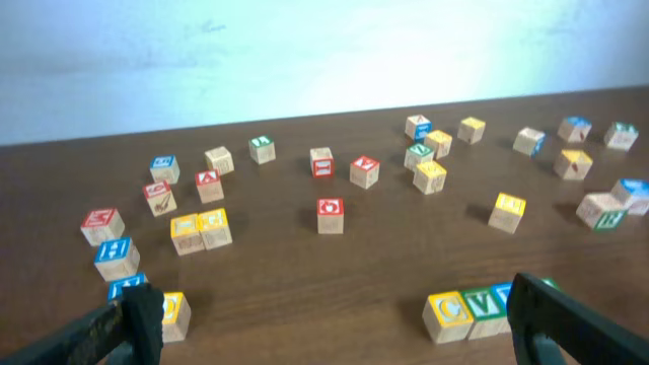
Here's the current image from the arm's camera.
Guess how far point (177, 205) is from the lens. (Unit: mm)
448 mm or so.
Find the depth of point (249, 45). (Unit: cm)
Depth: 55.7 cm.
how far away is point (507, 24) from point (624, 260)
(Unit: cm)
46.6 cm
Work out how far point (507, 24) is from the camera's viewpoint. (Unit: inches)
It's 24.5 in away.
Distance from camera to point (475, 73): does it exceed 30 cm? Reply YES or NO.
YES
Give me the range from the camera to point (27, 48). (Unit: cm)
Close to 50.0 cm.
